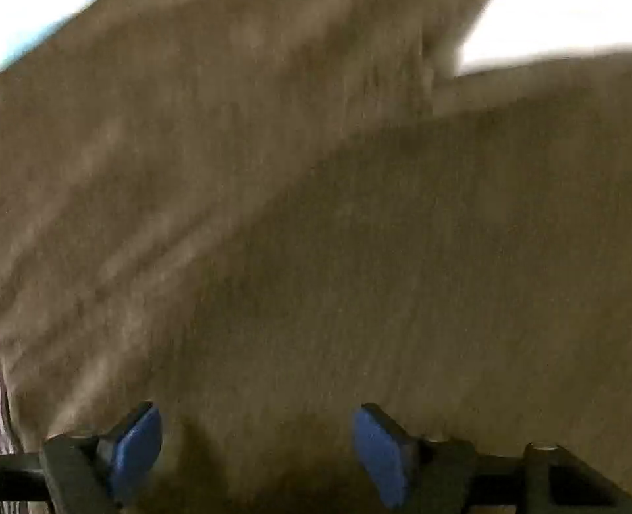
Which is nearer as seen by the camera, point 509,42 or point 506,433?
point 506,433

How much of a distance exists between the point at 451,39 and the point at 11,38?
0.321 meters

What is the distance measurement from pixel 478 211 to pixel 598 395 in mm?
100

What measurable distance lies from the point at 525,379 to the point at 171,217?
175 millimetres

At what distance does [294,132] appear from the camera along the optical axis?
240 mm

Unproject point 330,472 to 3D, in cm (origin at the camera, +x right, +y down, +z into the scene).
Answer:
(0.7, 8.4, 17.9)

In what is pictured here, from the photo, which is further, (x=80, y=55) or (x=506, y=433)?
(x=80, y=55)

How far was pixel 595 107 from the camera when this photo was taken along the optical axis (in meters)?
0.236

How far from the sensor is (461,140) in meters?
0.237

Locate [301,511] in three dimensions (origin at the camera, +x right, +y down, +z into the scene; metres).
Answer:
(-0.004, 0.099, 0.173)

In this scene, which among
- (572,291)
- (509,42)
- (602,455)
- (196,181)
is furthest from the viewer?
(509,42)

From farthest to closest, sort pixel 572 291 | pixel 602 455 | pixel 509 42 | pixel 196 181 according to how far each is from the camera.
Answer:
pixel 509 42 → pixel 196 181 → pixel 572 291 → pixel 602 455

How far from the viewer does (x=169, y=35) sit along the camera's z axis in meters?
0.271

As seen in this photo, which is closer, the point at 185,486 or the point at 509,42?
the point at 185,486

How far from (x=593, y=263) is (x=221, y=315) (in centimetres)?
17.4

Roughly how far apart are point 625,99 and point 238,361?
0.843 feet

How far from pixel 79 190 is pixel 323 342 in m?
0.147

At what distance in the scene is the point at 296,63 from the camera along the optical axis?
0.257 meters

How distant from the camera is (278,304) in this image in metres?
0.206

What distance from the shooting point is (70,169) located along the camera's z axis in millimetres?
237

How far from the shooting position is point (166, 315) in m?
0.205

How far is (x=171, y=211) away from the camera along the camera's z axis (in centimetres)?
22.7

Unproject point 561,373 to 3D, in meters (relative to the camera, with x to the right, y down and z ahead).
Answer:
(0.107, 0.048, 0.188)
